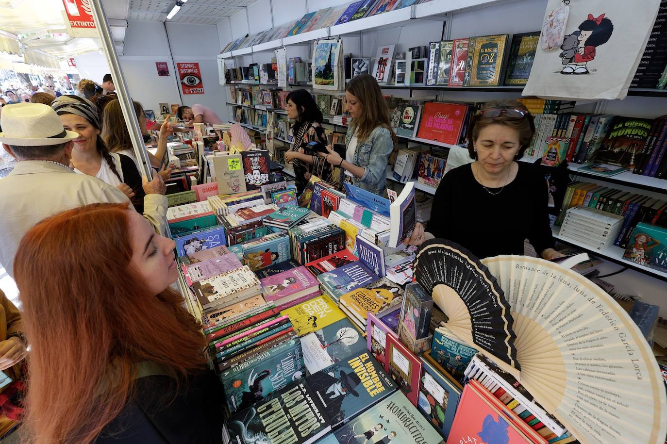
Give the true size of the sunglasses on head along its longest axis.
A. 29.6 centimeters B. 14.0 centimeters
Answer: B
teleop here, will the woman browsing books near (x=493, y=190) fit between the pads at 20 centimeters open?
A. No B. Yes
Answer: A
